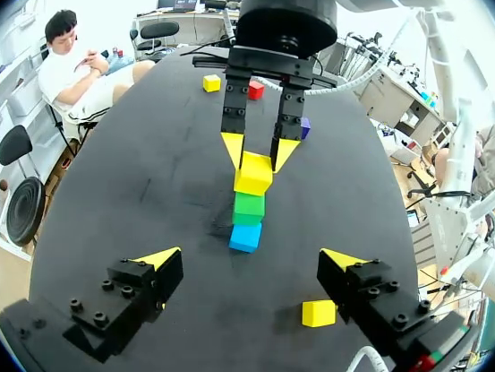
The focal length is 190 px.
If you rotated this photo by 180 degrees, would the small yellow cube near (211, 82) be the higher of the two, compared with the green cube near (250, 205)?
No.
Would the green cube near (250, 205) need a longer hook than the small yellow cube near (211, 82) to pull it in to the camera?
No.
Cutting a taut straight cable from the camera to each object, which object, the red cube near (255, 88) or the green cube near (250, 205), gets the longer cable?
The red cube.
